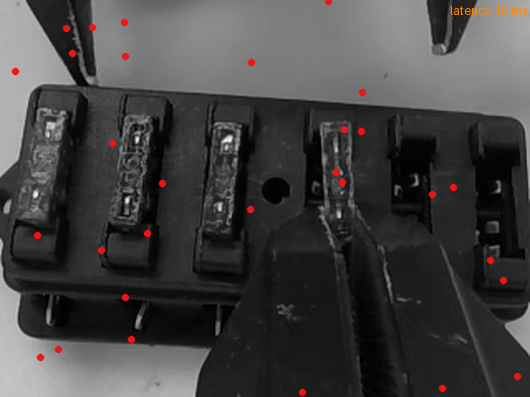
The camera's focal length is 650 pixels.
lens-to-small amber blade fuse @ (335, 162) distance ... 11.0 centimetres
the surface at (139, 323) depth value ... 12.1 centimetres
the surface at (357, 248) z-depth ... 8.6 centimetres
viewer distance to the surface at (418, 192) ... 12.0 centimetres
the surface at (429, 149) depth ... 11.7 centimetres
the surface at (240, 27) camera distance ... 15.2 centimetres
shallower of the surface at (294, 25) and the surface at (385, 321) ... The surface at (385, 321)
